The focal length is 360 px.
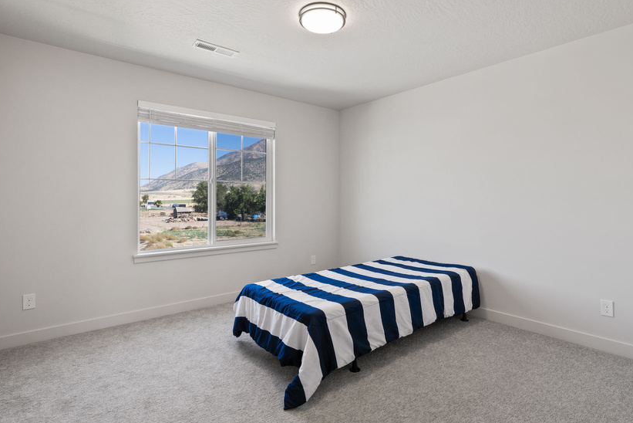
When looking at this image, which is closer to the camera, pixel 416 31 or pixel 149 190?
pixel 416 31

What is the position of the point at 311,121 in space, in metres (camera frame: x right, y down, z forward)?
(-0.06, -1.24, 4.91)

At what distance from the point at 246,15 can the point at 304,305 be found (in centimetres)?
208

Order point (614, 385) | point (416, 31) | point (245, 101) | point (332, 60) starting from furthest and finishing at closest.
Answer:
point (245, 101) → point (332, 60) → point (416, 31) → point (614, 385)

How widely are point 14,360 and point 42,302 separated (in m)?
0.52

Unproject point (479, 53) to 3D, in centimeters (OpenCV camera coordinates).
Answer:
(147, -142, 308)

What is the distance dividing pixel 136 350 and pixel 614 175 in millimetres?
3979

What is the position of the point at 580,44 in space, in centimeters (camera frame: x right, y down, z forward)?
(215, -136, 271)

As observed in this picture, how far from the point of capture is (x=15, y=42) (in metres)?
3.07

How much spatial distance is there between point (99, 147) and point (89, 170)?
0.24 metres

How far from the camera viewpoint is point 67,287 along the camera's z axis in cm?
333

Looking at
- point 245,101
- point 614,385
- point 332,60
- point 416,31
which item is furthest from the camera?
point 245,101

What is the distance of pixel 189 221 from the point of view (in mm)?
4073

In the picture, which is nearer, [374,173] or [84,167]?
[84,167]

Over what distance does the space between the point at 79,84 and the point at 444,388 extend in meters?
3.83

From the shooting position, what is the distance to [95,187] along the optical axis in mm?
3454

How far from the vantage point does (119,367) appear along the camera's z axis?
2711 mm

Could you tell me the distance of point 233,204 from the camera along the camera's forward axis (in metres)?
4.38

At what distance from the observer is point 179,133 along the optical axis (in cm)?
397

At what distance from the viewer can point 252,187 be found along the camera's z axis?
451 cm

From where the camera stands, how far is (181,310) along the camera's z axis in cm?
394

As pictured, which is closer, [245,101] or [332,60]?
[332,60]

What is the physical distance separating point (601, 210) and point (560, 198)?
30 cm
